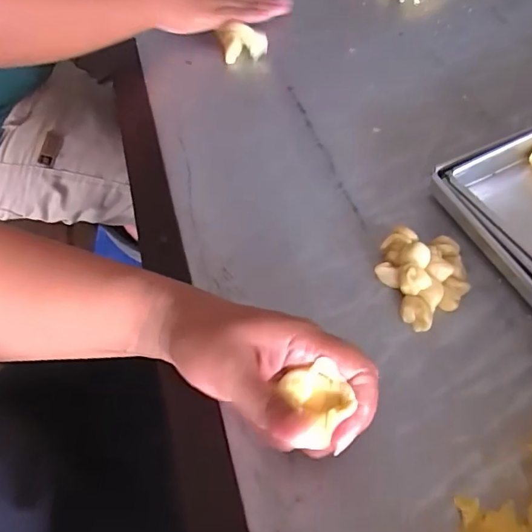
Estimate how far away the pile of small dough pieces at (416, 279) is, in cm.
38.0
